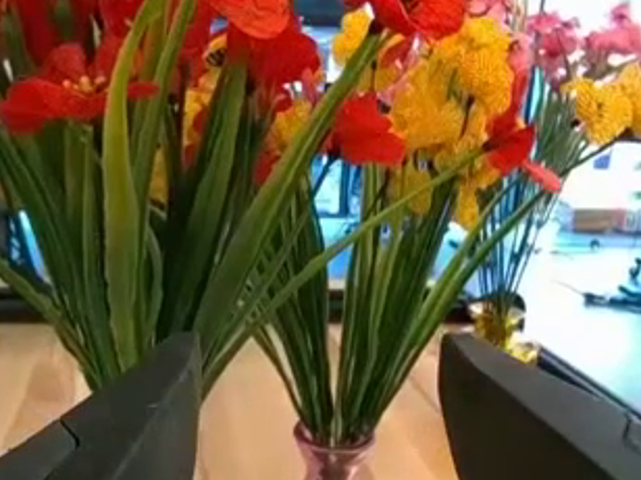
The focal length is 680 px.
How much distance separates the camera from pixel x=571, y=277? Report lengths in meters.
The distance between the lens and pixel x=571, y=277 is 4.39 m.
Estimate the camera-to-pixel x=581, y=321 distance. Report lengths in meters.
In this image, the depth of pixel x=581, y=321 is roughly 3.77 m.
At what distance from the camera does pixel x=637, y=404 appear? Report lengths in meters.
The range from the camera to pixel x=637, y=404 is 2.81 m.
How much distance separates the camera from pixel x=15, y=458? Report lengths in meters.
Pixel x=15, y=458 lies at roughly 0.06 m from the camera.
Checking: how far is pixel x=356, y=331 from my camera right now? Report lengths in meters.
Pixel x=356, y=331 is at a depth of 0.28 m.
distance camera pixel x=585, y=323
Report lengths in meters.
Pixel x=585, y=323 appears at a camera distance of 3.78 m.
